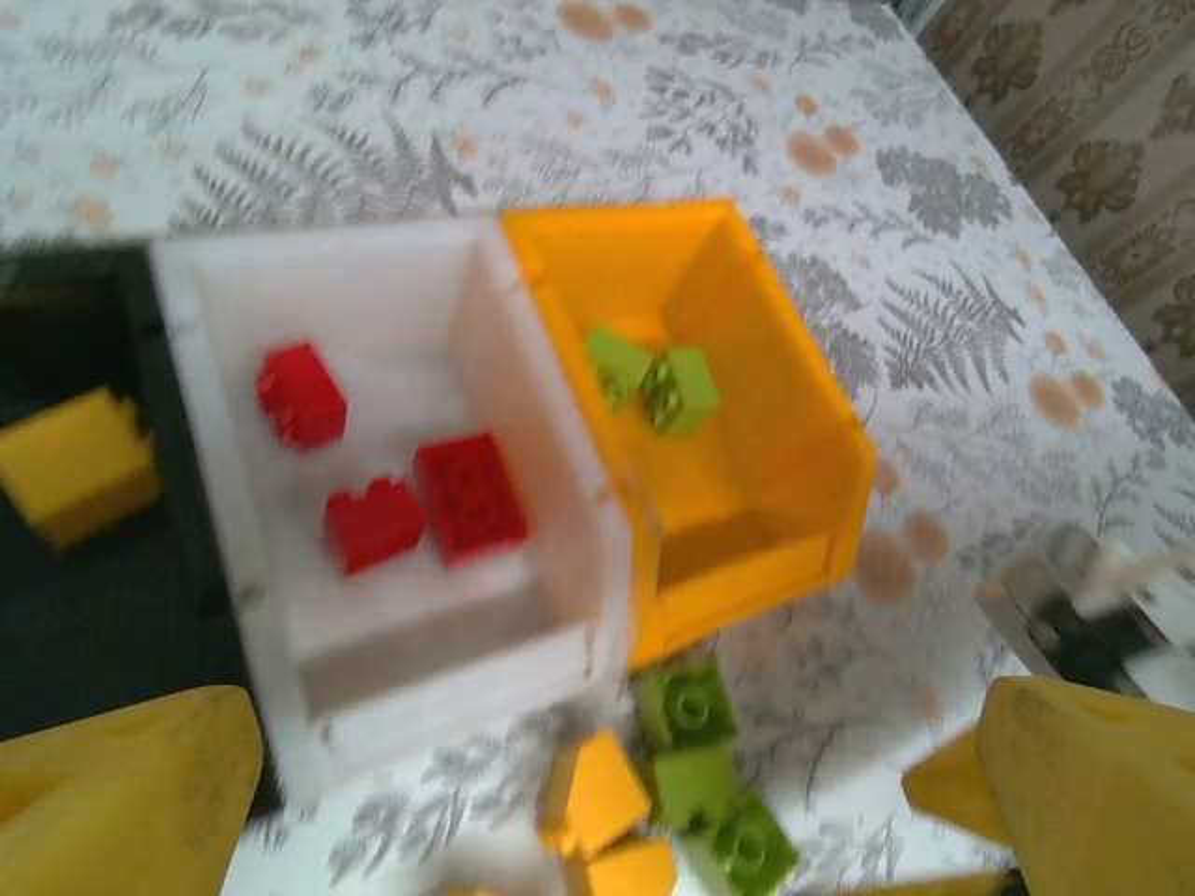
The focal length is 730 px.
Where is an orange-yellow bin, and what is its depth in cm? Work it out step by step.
Pixel: (803, 432)
Edges: (648, 205), (767, 608)
Span in the image = √((767 − 648)² + (608 − 205)²) = 420 px
Actual span ≈ 18.1 cm
Distance from the camera = focal length × actual span ÷ span in the image = 730 × 18.1 ÷ 420 = 31.5 cm
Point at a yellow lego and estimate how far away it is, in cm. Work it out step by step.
Pixel: (75, 467)
Edges: (49, 410), (108, 526)
Span in the image = √((108 − 49)² + (526 − 410)²) = 130 px
Actual span ≈ 4.4 cm
Distance from the camera = focal length × actual span ÷ span in the image = 730 × 4.4 ÷ 130 = 24.7 cm
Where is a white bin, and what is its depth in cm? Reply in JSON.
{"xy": [337, 251], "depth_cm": 25.8}
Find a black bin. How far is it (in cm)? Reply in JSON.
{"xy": [94, 633], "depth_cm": 24.5}
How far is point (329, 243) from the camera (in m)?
0.256
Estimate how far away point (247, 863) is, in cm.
23.5
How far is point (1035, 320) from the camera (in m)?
0.521
